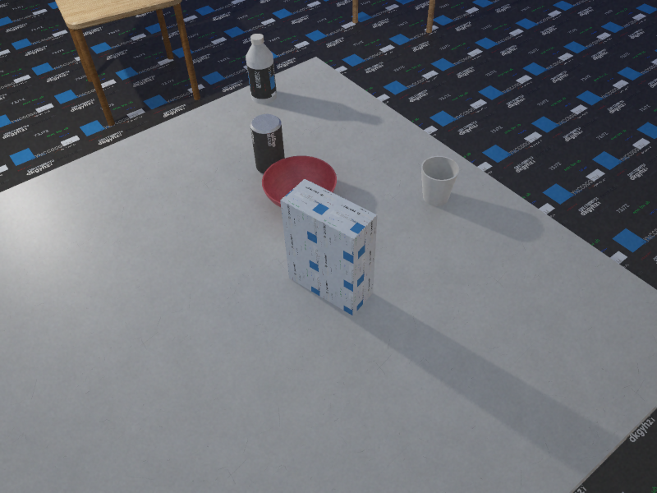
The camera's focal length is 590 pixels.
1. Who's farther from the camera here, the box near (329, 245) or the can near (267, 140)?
can
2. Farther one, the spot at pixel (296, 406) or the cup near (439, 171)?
cup near (439, 171)
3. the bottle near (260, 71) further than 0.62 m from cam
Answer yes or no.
Yes.
